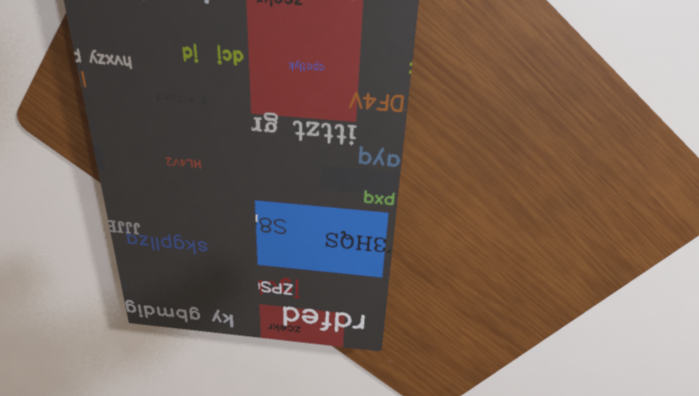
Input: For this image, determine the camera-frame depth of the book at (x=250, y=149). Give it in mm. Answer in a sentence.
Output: Measured from the camera, the book at (x=250, y=149) is 243mm away.
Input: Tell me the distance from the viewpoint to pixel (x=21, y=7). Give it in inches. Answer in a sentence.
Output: The estimated depth of pixel (x=21, y=7) from the camera is 9.5in.
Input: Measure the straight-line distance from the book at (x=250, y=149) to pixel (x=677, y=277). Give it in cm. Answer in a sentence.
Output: Measured point to point, the book at (x=250, y=149) and pixel (x=677, y=277) are 24.7cm apart.
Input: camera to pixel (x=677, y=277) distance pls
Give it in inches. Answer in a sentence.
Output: The range from the camera to pixel (x=677, y=277) is 10.7in.
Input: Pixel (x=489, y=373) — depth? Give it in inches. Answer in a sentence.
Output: The distance between the lens and pixel (x=489, y=373) is 12.3in.
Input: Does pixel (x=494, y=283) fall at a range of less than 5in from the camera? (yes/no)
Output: no
